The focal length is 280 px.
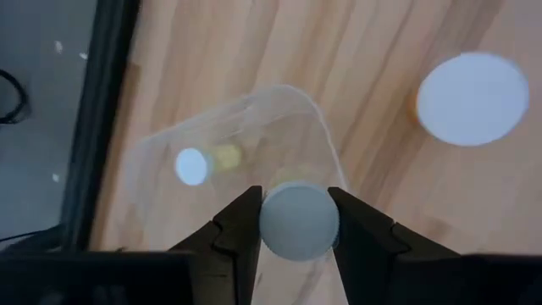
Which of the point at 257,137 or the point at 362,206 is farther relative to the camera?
the point at 257,137

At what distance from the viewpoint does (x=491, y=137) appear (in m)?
0.131

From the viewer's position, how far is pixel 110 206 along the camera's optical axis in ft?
0.965

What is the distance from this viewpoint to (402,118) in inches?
7.87

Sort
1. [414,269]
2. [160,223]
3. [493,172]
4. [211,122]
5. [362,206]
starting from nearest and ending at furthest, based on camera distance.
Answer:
[414,269] → [362,206] → [493,172] → [211,122] → [160,223]

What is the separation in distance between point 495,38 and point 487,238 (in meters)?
0.137

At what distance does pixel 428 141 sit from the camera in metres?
0.197

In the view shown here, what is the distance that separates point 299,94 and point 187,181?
0.108 meters

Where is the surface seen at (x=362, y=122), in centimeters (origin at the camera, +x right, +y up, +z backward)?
(6.8, 2.5, -20.9)

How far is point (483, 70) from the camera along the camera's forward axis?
12.7cm

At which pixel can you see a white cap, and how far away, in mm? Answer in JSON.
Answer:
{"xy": [298, 221], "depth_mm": 90}

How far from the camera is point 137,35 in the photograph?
25.1cm

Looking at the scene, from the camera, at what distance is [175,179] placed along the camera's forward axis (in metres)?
0.265

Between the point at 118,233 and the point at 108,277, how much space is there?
0.309 metres

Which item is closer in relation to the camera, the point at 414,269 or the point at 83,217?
the point at 414,269

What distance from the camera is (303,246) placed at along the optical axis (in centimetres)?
9.0

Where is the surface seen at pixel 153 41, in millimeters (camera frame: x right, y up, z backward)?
(-109, 103, -248)

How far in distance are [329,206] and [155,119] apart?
22.0 centimetres
